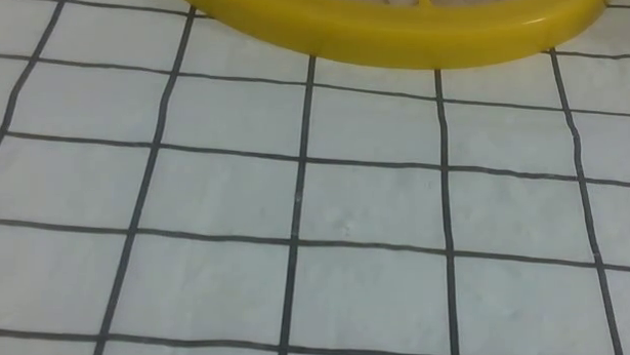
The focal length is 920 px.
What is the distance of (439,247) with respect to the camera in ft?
0.94

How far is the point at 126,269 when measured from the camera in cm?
27.2

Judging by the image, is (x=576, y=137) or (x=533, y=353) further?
(x=576, y=137)

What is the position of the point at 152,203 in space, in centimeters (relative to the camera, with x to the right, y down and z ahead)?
(-5.0, 0.8, 29.2)

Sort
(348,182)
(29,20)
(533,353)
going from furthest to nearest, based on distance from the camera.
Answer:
(29,20)
(348,182)
(533,353)

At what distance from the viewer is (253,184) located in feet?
0.99

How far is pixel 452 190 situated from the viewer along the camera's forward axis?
307 mm

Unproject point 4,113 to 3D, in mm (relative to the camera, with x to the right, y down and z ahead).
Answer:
(-102, -21, 318)

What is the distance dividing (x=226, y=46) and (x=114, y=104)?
5.3cm

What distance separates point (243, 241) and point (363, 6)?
117 millimetres

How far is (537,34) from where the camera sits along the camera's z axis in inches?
14.39

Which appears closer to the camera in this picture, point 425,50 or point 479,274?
point 479,274

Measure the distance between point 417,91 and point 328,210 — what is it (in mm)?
75

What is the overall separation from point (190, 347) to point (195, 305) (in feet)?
0.05

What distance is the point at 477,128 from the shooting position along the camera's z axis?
332mm

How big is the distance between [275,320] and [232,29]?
14.4 centimetres

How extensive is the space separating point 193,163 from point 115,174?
0.03 m

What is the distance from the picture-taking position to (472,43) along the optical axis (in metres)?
0.35

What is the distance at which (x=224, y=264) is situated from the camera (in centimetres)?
27.5

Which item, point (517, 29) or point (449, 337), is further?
point (517, 29)

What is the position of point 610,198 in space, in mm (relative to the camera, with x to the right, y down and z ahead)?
(101, 7, 310)

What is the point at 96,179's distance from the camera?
0.978ft

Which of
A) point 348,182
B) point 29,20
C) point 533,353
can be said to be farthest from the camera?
point 29,20
